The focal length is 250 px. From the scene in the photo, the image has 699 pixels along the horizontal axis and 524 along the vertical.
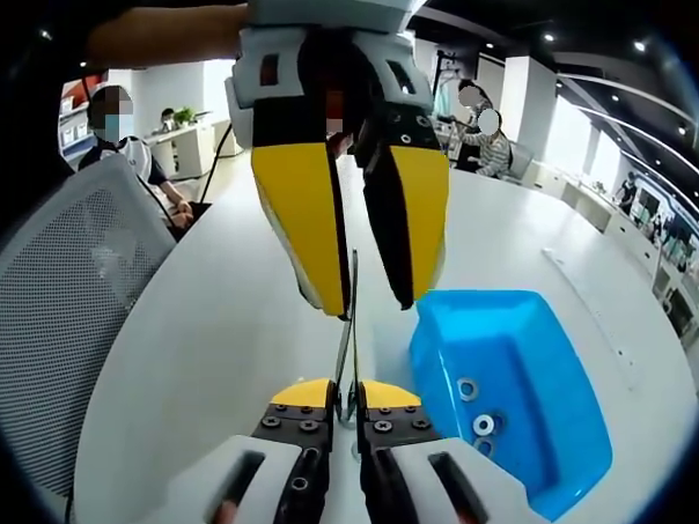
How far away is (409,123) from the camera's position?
7.2cm

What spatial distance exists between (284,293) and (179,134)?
321.5 cm

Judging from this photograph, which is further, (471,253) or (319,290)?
(471,253)

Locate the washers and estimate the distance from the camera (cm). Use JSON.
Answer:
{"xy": [469, 389], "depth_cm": 14.5}

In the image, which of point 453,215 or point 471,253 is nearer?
point 471,253

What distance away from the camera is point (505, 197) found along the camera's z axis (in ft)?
1.78

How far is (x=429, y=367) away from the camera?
5.15 inches

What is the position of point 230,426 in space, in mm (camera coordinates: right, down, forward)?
(-75, 103, 115)

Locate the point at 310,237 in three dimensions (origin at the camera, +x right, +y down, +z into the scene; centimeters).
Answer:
(-1.0, -0.6, 6.1)

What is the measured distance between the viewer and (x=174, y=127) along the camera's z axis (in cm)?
247.5

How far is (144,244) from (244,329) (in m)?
0.19

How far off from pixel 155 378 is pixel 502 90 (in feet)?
16.30

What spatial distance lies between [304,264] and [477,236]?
0.35 meters

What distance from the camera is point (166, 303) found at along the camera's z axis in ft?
0.61

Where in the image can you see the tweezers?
(347, 337)

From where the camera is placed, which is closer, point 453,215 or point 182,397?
point 182,397

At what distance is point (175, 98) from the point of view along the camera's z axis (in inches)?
104.02

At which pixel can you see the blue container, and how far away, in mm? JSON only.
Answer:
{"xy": [544, 371], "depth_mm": 134}

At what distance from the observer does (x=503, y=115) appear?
3.00 meters

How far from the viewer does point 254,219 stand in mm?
323
